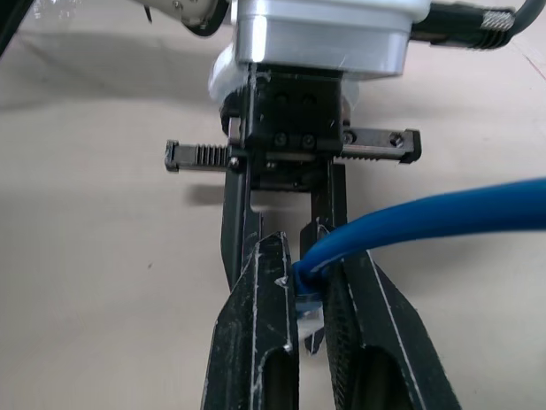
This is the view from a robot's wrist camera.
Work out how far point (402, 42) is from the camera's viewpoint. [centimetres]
8.9

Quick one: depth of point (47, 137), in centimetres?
18.4

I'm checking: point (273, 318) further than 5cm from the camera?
yes

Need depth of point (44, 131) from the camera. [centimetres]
18.6

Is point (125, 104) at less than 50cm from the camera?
yes

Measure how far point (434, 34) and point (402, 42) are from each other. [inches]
0.7

